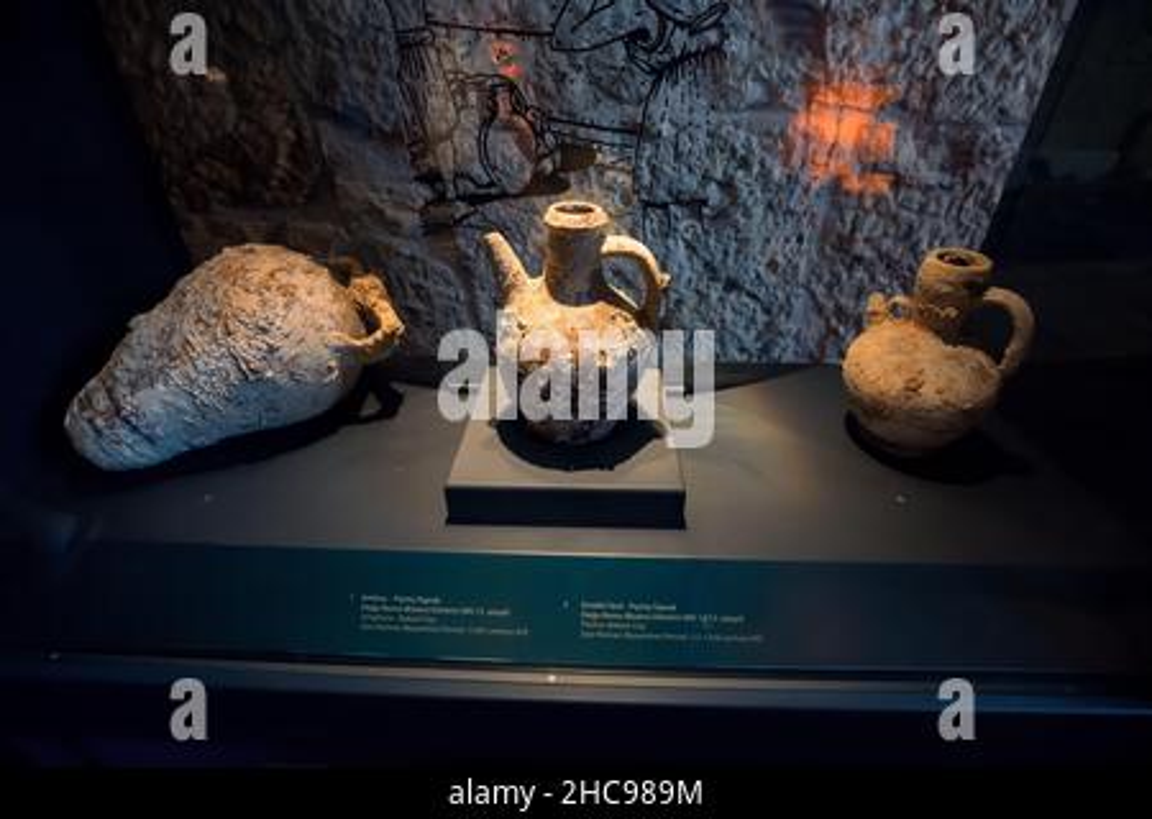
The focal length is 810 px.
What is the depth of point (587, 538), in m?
0.815
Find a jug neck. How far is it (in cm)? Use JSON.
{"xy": [574, 252], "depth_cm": 79.5}
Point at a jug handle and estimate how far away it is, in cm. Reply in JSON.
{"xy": [646, 267], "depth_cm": 82.5}
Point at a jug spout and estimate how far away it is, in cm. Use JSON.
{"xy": [505, 264], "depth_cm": 83.6}
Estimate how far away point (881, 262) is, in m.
0.988
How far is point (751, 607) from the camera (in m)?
0.773
